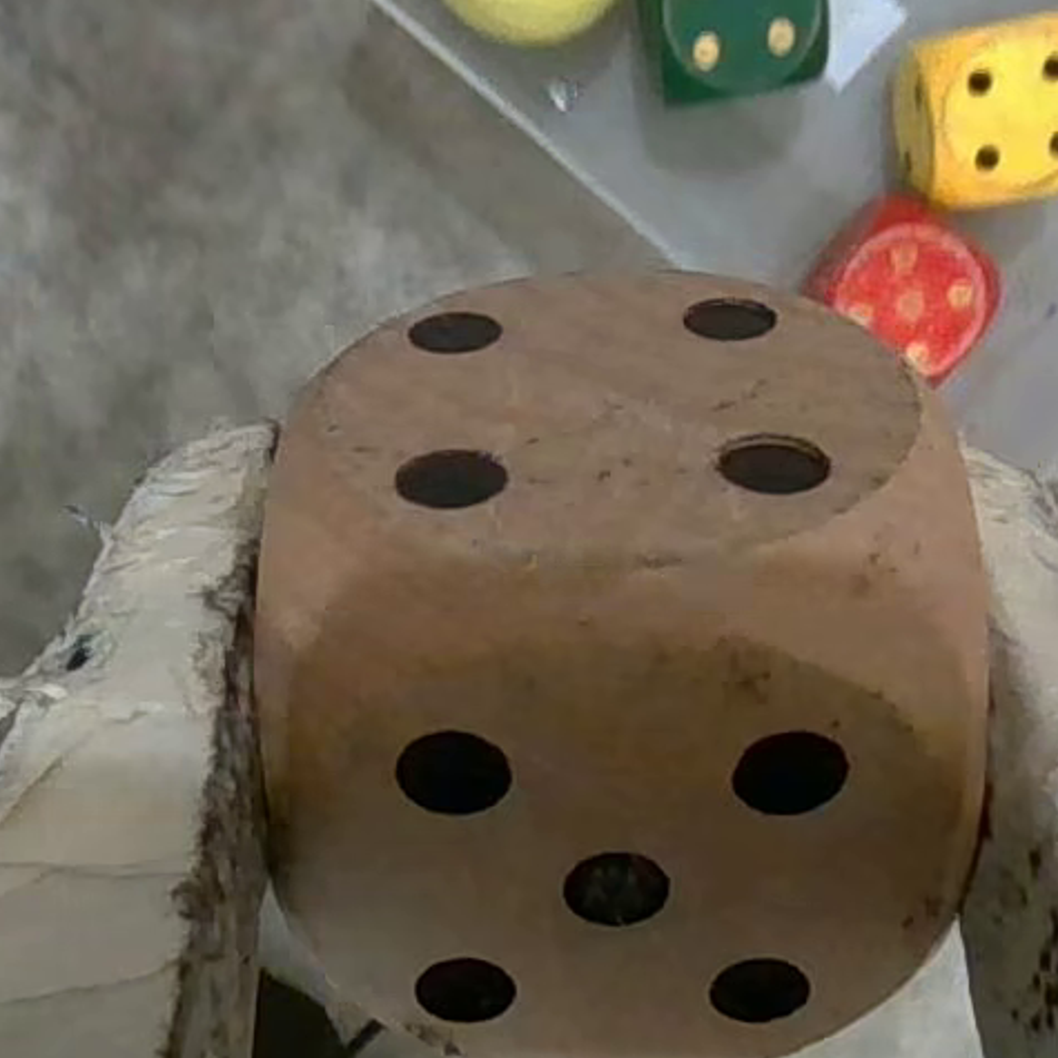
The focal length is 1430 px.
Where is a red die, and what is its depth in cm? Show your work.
Pixel: (907, 281)
Edge pixels: (844, 232), (983, 332)
Size in pixels = sqrt((983 - 844)^2 + (332 - 232)^2) = 171 px
True size: about 5.1 cm
Depth = focal length * true size / size in pixels = 1430 * 5.1 / 171 = 42.6 cm
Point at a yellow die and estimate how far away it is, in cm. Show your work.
Pixel: (996, 85)
Edge pixels: (983, 27), (1018, 200)
Size in pixels = sqrt((1018 - 983)^2 + (200 - 27)^2) = 177 px
True size: about 4.9 cm
Depth = focal length * true size / size in pixels = 1430 * 4.9 / 177 = 39.6 cm
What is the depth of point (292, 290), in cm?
48.4
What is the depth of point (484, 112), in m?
0.465
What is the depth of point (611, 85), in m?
0.459
